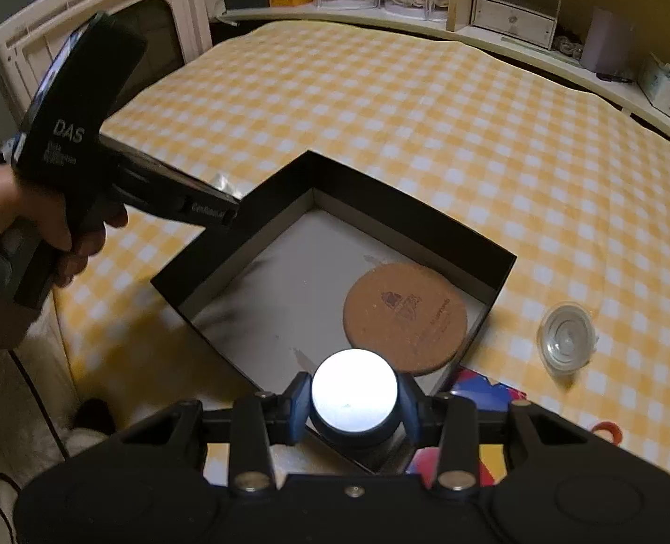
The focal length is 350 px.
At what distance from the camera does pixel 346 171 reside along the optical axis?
28.2 cm

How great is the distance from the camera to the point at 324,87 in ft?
1.497

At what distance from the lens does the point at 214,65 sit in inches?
21.28

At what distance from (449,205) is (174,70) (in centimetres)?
63.2

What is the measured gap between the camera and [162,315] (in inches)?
11.04

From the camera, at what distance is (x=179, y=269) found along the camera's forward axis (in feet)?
0.793

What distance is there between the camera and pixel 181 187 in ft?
0.486

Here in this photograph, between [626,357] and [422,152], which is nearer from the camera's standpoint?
[626,357]

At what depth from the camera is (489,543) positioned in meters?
0.036

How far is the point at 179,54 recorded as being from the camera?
22.56 inches

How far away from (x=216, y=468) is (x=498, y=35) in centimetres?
79.0

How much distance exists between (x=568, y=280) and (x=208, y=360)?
32.2 centimetres

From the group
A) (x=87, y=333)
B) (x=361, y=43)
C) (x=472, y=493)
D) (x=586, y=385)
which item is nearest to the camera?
(x=472, y=493)

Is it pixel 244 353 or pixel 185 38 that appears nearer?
pixel 244 353

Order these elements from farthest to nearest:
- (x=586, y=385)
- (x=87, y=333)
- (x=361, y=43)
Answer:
(x=361, y=43) → (x=87, y=333) → (x=586, y=385)

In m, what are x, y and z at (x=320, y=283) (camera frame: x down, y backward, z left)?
(0.010, -0.294, 0.012)

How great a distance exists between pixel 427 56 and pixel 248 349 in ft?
1.721

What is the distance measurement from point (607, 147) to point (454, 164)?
0.252 meters

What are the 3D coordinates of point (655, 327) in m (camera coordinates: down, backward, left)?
(0.049, -0.230, -0.312)

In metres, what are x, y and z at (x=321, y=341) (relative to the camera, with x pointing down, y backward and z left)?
(0.053, -0.264, 0.010)

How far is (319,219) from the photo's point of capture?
0.333 meters

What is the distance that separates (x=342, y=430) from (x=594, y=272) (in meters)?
0.296
